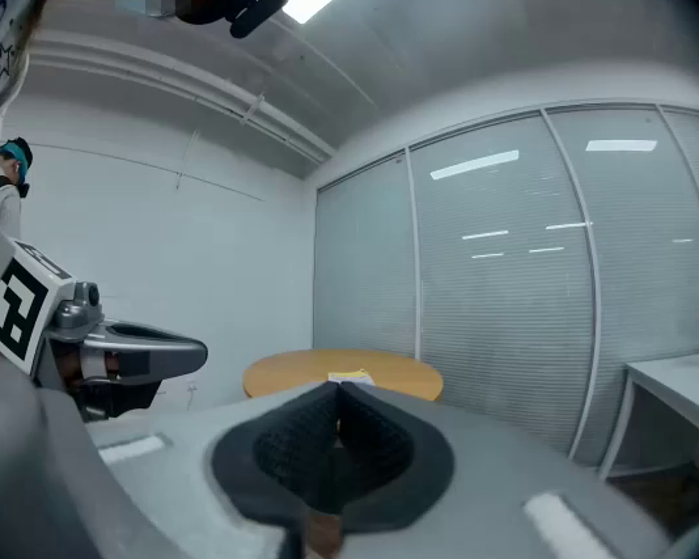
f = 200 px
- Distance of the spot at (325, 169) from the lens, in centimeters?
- About 227.8 cm.
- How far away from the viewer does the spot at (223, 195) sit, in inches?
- Depth: 65.3 in.
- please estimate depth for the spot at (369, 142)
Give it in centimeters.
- The spot at (369, 142) sits about 188.9 cm away.
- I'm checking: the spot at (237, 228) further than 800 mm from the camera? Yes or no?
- Yes
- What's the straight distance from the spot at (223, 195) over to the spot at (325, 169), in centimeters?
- It's about 125.2 cm.
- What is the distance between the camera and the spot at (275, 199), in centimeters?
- That's 213.1 cm.
